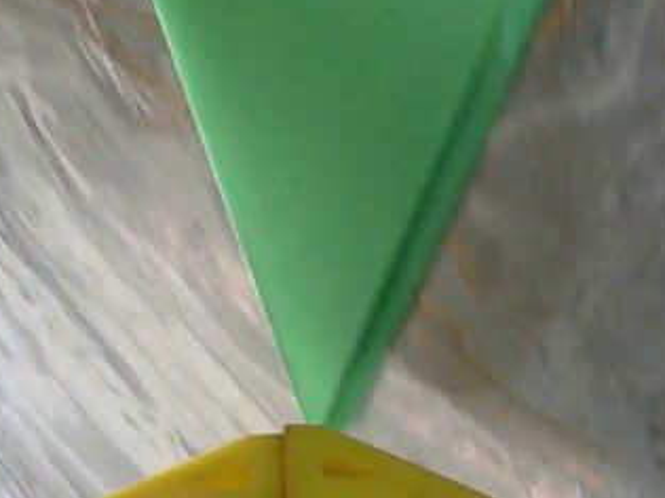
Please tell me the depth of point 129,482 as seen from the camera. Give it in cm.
around 14 cm
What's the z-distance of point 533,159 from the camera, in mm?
around 102 mm
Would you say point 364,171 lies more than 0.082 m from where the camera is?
yes
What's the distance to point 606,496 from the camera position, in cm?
around 11 cm
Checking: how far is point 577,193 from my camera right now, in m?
around 0.10 m
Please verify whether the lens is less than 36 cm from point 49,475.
yes
